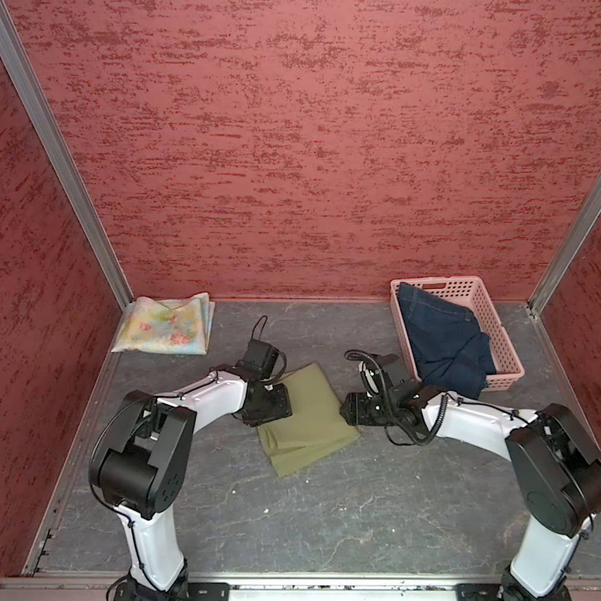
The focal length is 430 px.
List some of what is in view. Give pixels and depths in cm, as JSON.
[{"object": "blue denim skirt", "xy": [449, 339], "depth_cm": 109.6}, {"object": "floral pastel skirt", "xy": [149, 325], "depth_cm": 114.0}, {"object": "pink plastic basket", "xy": [508, 367], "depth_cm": 104.2}]
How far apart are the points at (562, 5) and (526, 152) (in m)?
0.262
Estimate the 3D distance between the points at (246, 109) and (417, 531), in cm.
90.1
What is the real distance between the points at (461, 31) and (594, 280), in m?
0.645
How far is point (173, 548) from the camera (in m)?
0.636
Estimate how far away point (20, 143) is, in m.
0.827
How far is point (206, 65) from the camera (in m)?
0.795
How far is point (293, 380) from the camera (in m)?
1.031
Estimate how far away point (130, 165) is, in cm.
95.7
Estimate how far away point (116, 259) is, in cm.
115.8
